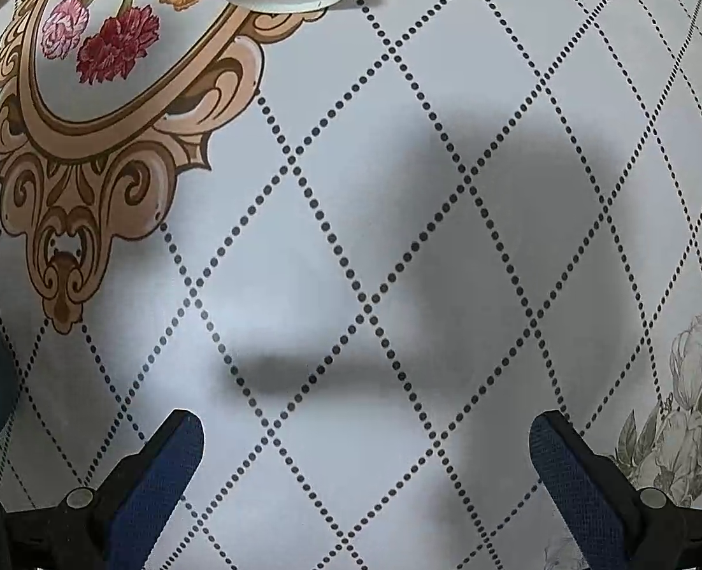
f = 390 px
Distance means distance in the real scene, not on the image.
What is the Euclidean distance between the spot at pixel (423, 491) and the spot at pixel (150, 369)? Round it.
0.15 m
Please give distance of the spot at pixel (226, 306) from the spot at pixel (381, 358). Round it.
0.07 m
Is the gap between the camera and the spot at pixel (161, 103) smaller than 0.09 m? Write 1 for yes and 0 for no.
0
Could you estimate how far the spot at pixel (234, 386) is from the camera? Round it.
0.17 m
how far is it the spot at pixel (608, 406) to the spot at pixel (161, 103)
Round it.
0.29 m
